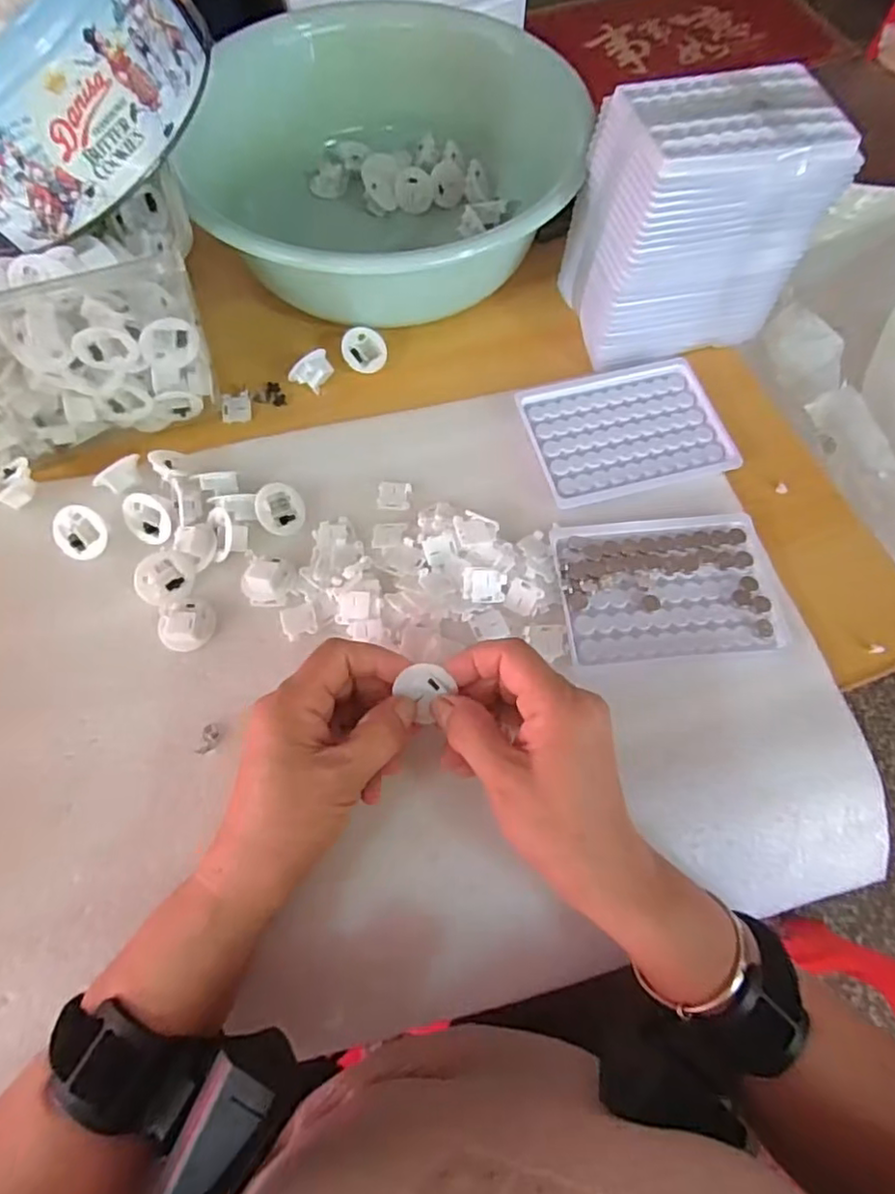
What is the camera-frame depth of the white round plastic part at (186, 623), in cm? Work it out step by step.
Opposite edges: (157, 626), (216, 626)
Real size across the line of sight: about 3.5 cm
Size in the image = 216 - 157 = 59 px
Focal length: about 610 px
Distance = focal length * real size / size in the image = 610 * 3.5 / 59 = 36.2 cm
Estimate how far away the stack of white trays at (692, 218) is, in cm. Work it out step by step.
Opposite edges: (715, 73), (713, 346)
Real size across the line of sight: about 18.4 cm
Size in the image = sqrt((715 - 713)^2 + (346 - 73)^2) = 273 px
Distance = focal length * real size / size in the image = 610 * 18.4 / 273 = 41.1 cm
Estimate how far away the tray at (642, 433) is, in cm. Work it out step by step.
Opposite edges: (536, 453), (715, 410)
Real size across the line of sight: about 12.8 cm
Size in the image = sqrt((715 - 536)^2 + (453 - 410)^2) = 184 px
Distance = focal length * real size / size in the image = 610 * 12.8 / 184 = 42.4 cm
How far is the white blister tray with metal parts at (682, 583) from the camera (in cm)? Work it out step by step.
Opposite edges: (562, 601), (778, 581)
Real size across the line of sight: about 13.2 cm
Size in the image = sqrt((778 - 562)^2 + (601 - 581)^2) = 217 px
Distance = focal length * real size / size in the image = 610 * 13.2 / 217 = 37.1 cm
